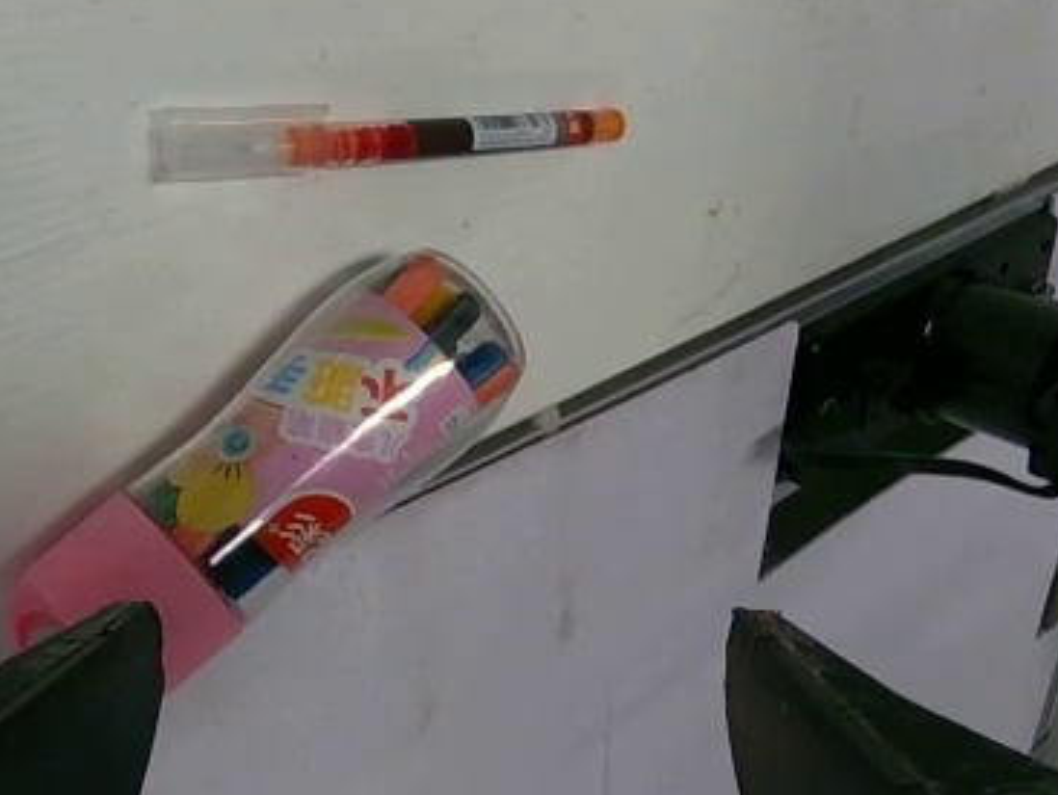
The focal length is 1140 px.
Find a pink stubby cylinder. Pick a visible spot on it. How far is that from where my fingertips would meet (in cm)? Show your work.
Where the fingertips would meet: pixel (437, 633), depth ≈ 14.9 cm
Pink stubby cylinder: pixel (406, 362), depth ≈ 25.9 cm
Forward = object depth - fingertip depth = 25.9 - 14.9 = 11.0 cm
Right of the fingertips ≈ -1.1 cm
Down from the fingertips ≈ -4.9 cm
Distance = sqrt(forward^2 + right^2 + down^2) = sqrt(11.0^2 + (-1.1)^2 + (-4.9)^2) = 12.1 cm
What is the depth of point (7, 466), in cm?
24.6
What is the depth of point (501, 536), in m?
0.364
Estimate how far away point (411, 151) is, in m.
0.277
